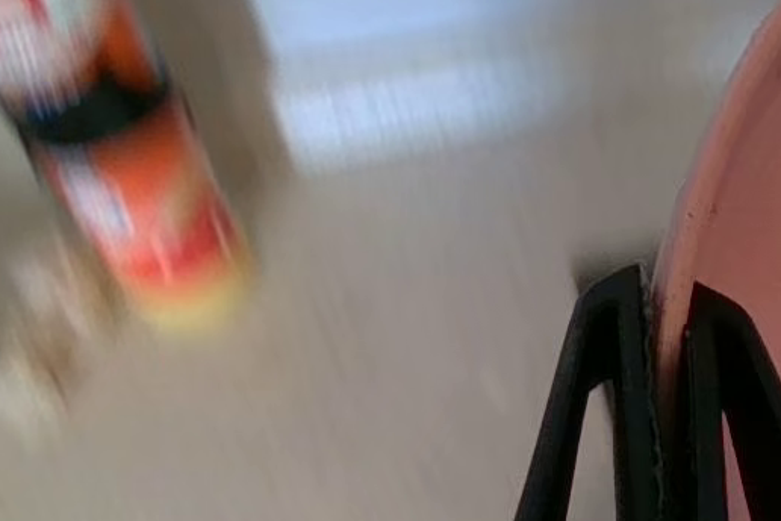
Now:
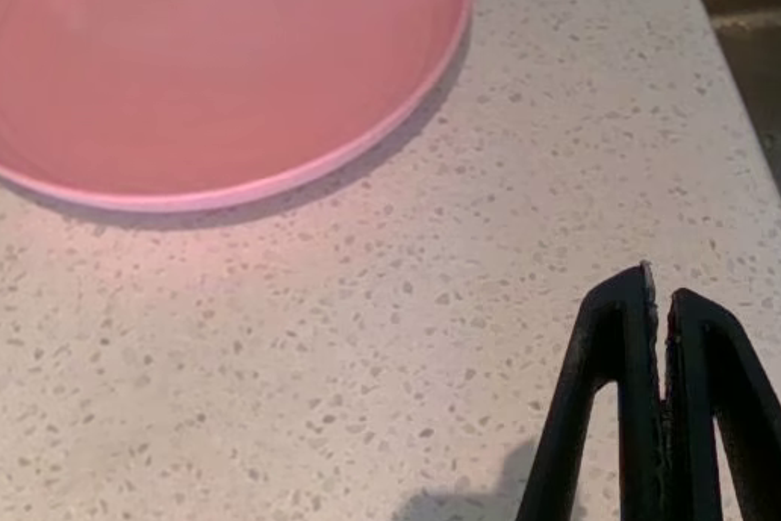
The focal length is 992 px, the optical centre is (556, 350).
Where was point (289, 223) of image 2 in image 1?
out of view
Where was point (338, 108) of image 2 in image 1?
out of view
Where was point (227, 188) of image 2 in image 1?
out of view
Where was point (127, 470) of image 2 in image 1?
out of view
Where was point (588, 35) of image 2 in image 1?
out of view
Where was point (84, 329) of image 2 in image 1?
out of view
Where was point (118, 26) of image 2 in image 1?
out of view
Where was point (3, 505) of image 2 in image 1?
out of view
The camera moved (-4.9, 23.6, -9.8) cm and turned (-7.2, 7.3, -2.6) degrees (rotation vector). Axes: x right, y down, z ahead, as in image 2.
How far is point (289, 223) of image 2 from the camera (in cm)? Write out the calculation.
Match in image 1: out of view, so can't triangulate
Depth by eye ≈ 33.1 cm
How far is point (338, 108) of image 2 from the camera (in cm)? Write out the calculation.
Match in image 1: out of view, so can't triangulate
Depth by eye ≈ 35.0 cm
